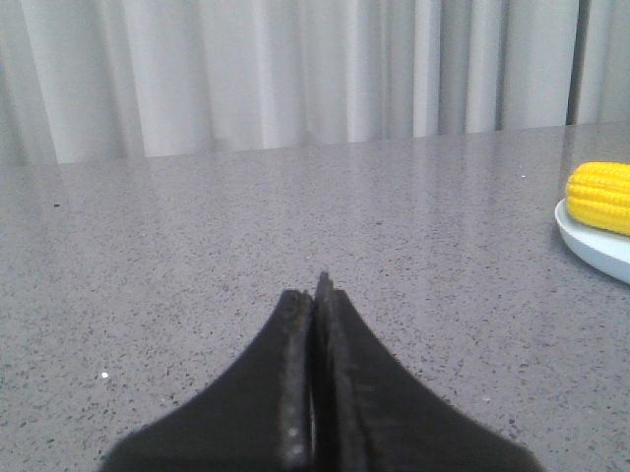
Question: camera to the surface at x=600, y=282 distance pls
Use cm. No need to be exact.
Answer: 31 cm

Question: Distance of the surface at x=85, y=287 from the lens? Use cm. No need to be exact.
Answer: 35 cm

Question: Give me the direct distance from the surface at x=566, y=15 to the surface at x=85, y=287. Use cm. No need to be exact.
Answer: 73 cm

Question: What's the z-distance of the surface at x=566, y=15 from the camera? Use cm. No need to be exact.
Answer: 71 cm

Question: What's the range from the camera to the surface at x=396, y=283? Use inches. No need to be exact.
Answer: 13 in

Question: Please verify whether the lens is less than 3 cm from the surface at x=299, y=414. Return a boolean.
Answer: false

